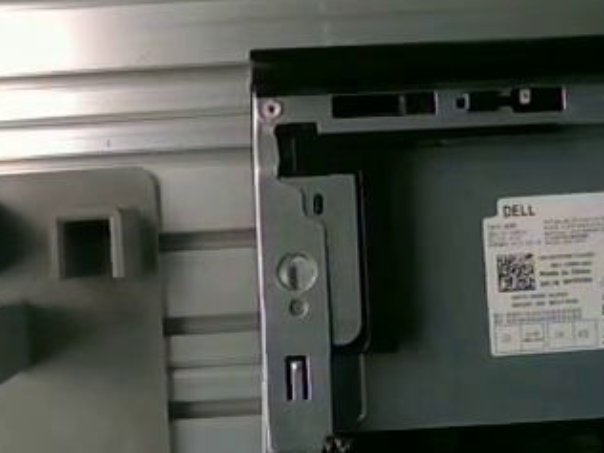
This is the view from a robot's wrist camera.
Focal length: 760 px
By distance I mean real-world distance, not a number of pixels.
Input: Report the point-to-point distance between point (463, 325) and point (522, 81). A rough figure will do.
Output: A straight line from point (463, 325) to point (522, 81) would be 7 centimetres long.
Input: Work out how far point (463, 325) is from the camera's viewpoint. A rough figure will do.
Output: Point (463, 325) is at a depth of 21 centimetres.
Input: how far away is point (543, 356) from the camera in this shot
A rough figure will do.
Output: From the viewpoint of this photo, point (543, 356) is 21 centimetres away.
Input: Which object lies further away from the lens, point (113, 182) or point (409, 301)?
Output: Between point (409, 301) and point (113, 182), the one that lies farther from the camera is point (113, 182).
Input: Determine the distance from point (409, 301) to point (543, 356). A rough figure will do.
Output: The distance of point (409, 301) from point (543, 356) is about 4 centimetres.
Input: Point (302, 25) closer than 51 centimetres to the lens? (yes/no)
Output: yes
